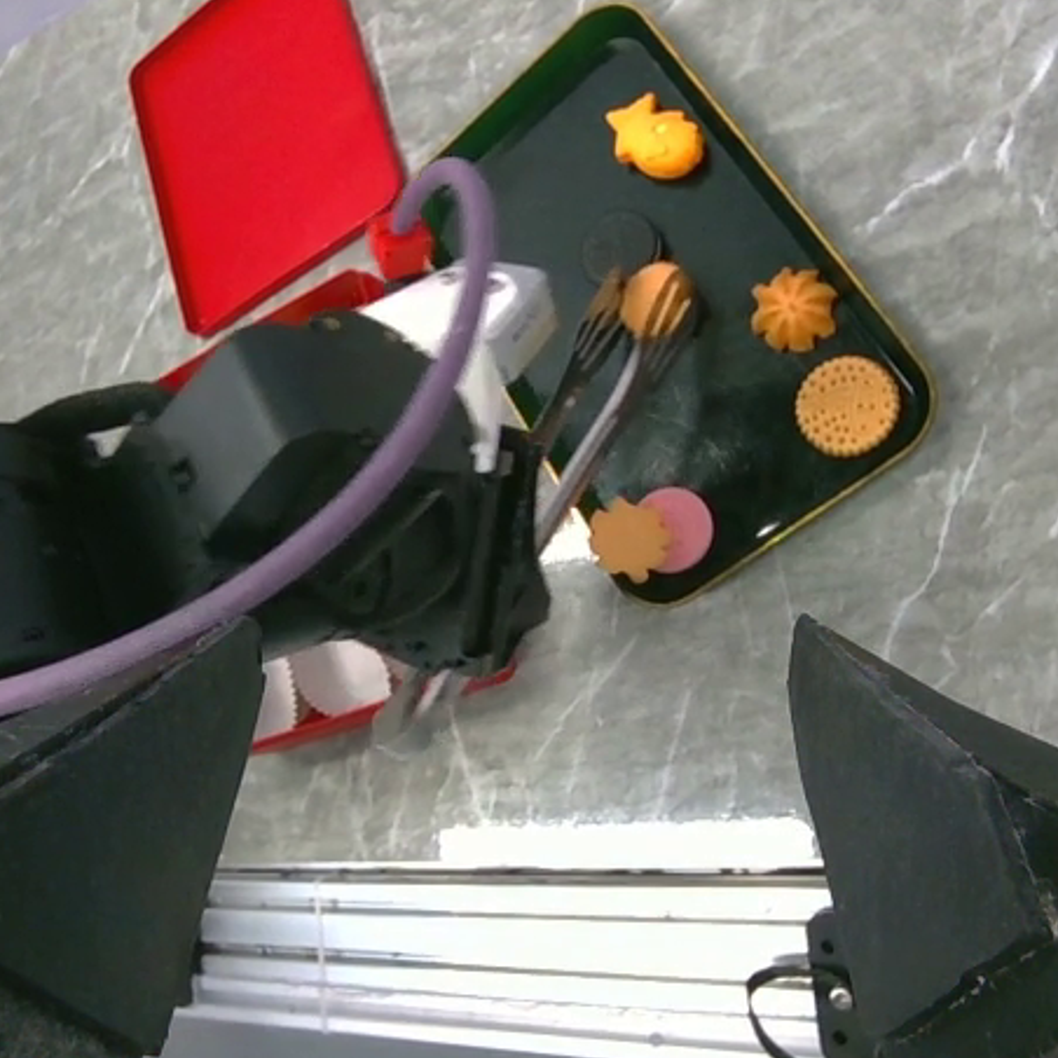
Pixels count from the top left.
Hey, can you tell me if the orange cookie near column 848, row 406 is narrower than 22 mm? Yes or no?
No.

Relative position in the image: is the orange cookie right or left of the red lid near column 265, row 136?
right

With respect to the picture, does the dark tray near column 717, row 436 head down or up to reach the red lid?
up

